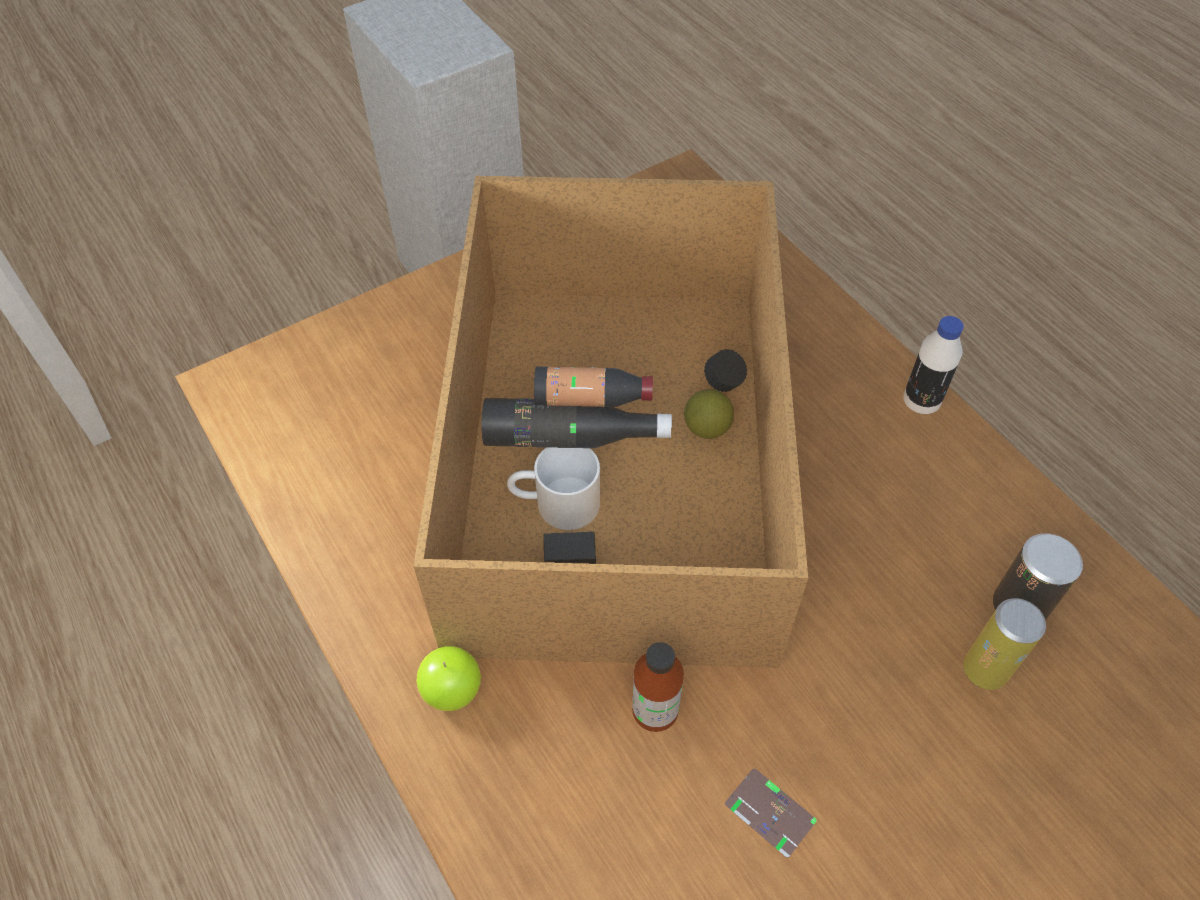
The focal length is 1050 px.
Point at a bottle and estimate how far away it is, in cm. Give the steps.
Position in the image: (657, 688)
Edge pixels: (633, 685), (681, 688)
Size in the image = sqrt((681 - 633)^2 + (688 - 685)^2) = 48 px
Actual size: about 5.1 cm
Distance = focal length * actual size / size in the image = 1050 * 5.1 / 48 = 111.6 cm
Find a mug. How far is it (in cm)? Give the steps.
Position in the image: (563, 478)
Edge pixels: (553, 448), (553, 526)
Size in the image = 526 - 448 = 78 px
Actual size: about 9.9 cm
Distance = focal length * actual size / size in the image = 1050 * 9.9 / 78 = 133.3 cm
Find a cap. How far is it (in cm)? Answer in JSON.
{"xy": [725, 370], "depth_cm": 139.0}
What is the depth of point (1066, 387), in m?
2.56
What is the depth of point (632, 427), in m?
1.29
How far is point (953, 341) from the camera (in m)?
1.35
